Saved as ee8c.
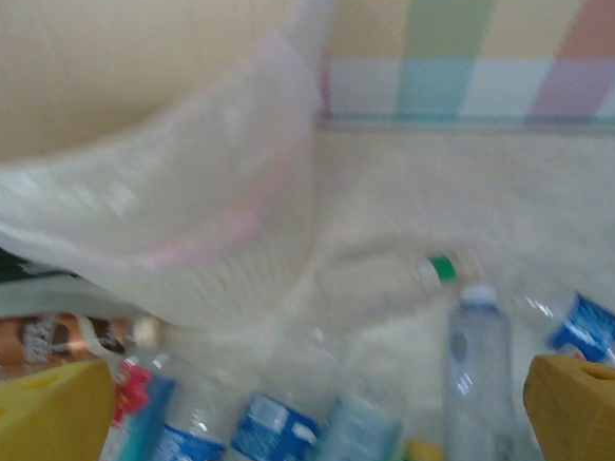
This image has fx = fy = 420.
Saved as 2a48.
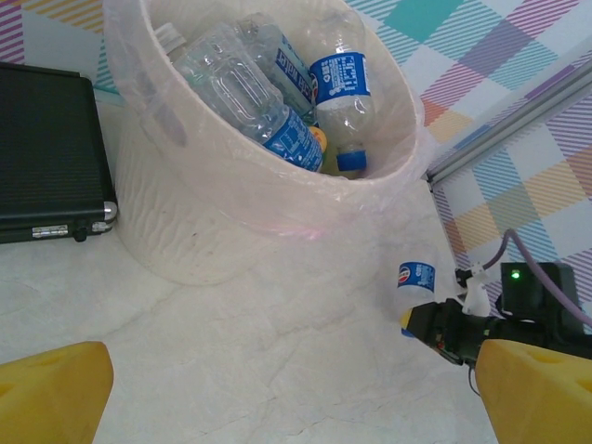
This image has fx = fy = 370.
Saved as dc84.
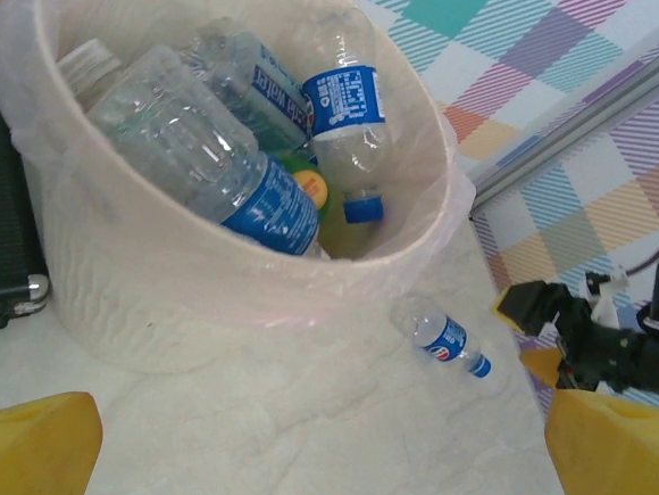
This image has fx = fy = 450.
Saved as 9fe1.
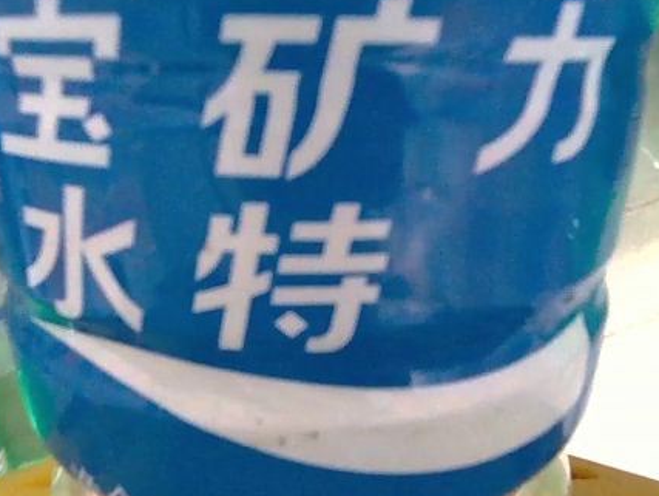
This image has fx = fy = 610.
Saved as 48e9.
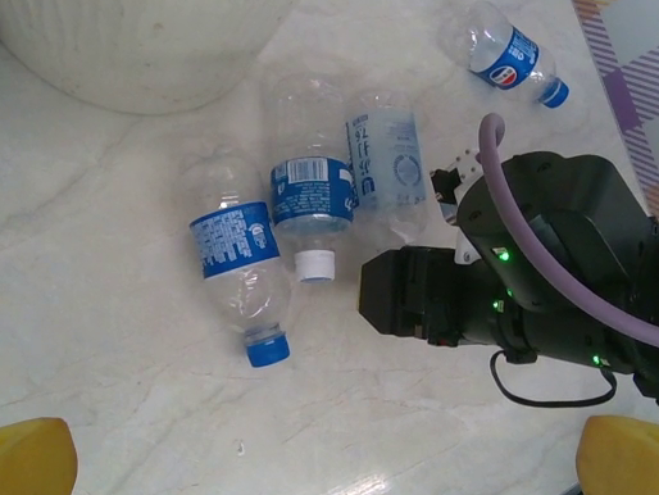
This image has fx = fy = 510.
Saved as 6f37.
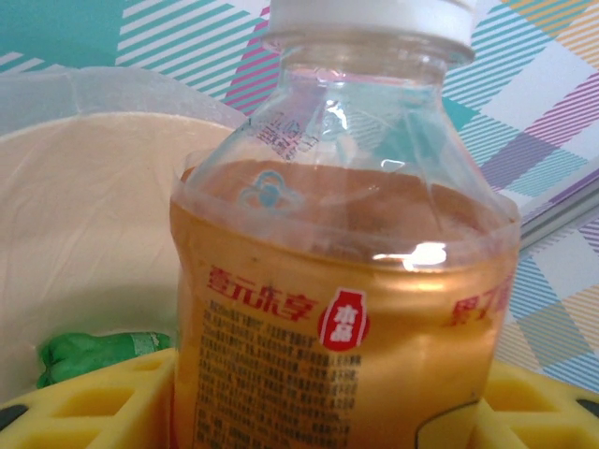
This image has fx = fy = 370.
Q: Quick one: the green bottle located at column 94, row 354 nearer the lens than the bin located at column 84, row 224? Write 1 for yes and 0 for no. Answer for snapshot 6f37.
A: 0
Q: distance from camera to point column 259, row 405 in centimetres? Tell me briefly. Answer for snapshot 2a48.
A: Somewhere near 45.0 cm.
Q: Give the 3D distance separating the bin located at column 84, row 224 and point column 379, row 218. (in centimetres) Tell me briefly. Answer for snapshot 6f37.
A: Close to 24.6 cm.
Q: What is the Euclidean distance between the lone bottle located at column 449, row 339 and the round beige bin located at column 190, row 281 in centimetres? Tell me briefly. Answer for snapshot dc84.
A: Roughly 45.5 cm.
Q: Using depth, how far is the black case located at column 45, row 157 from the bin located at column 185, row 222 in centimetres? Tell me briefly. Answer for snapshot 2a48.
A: 19.4 cm
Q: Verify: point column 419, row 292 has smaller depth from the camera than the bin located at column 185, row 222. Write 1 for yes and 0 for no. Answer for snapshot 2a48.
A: 0
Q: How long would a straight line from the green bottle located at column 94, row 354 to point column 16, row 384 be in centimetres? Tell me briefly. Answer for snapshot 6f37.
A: That's roughly 6.1 cm.
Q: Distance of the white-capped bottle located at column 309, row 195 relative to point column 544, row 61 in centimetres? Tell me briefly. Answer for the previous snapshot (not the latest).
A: Around 33.8 cm.
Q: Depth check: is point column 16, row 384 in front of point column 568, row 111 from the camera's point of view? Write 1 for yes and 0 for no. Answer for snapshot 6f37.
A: 1
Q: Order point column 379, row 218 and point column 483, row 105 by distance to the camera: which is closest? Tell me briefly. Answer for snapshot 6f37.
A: It's point column 379, row 218.
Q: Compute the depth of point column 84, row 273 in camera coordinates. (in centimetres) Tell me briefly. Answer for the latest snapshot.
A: 29.5 cm or so.
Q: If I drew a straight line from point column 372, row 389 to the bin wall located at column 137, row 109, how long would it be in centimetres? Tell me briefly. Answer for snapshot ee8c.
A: They're about 36.2 cm apart.
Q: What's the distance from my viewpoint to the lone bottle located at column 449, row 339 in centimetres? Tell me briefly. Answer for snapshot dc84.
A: Approximately 59.6 cm.
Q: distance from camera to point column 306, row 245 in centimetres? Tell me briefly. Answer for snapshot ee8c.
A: That's 41.8 cm.
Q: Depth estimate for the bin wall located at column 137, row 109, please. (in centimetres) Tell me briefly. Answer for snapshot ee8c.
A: Approximately 43.2 cm.
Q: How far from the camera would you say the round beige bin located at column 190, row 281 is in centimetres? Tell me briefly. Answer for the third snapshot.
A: Close to 21.6 cm.
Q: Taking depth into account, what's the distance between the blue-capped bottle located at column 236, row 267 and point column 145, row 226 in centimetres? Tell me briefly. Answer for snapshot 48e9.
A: Approximately 8.4 cm.
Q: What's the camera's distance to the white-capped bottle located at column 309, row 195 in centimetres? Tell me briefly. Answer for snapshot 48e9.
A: 37.4 cm.
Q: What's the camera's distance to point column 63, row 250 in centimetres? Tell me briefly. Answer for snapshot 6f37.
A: Point column 63, row 250 sits about 25.4 cm away.
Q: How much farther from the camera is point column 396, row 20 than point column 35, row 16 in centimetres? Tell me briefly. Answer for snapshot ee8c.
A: My estimate is 13.0 cm.
